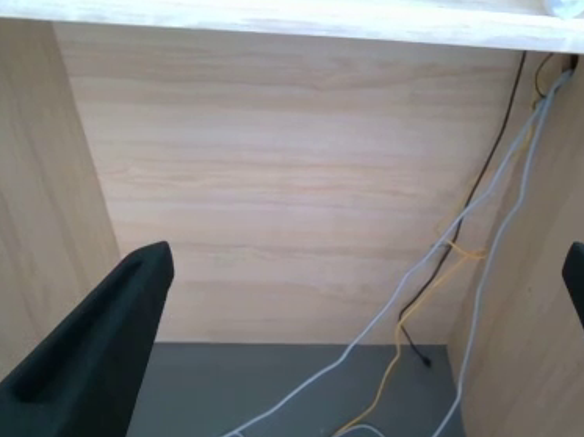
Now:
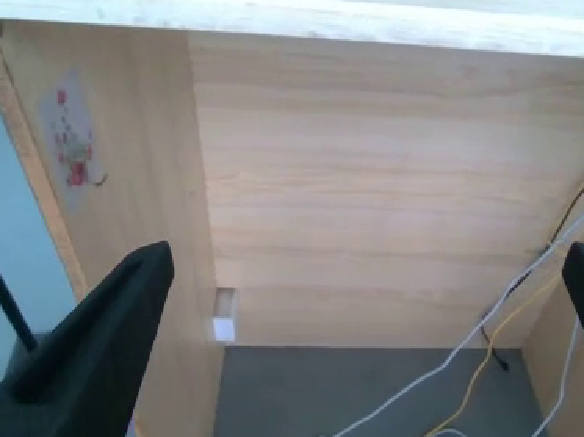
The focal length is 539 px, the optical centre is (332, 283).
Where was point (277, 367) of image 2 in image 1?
[196, 362]
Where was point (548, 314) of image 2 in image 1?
[464, 309]
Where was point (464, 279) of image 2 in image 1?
[375, 274]
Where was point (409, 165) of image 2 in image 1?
[298, 158]
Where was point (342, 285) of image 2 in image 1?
[253, 280]
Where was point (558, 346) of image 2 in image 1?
[470, 342]
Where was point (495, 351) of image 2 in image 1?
[415, 347]
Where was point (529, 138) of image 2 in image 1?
[414, 131]
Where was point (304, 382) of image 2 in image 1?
[221, 377]
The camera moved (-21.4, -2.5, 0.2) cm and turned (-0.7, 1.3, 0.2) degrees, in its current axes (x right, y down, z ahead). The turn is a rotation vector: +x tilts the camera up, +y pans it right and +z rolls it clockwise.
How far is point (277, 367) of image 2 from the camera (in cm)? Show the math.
Same point in image 1: (196, 362)
Lens distortion: small
With the camera's turn undone = (196, 362) rotated by (0.7, -1.3, -0.2) degrees = (183, 356)
Shift in x = 183 − 277 = -94 px
Pixels from centre = 183 − 332 = -149 px
Depth = (focal length × move right − pixels from centre × move ahead) / shift = (539 × (-21.4) − (-149) × 0.2) / (-94) = (-11534.6 − (-29.8)) / (-94) = -11504.8 / (-94) = 122.4 cm
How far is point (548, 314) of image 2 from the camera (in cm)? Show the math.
Same point in image 1: (464, 309)
Lens distortion: small
With the camera's turn undone = (464, 309) rotated by (0.7, -1.3, -0.2) degrees = (451, 302)
Shift in x = 451 − 548 = -97 px
Pixels from centre = 451 − 332 = 119 px
Depth = (focal length × move right − pixels from centre × move ahead) / shift = (539 × (-21.4) − 119 × 0.2) / (-97) = (-11534.6 − 23.8) / (-97) = -11558.4 / (-97) = 119.2 cm
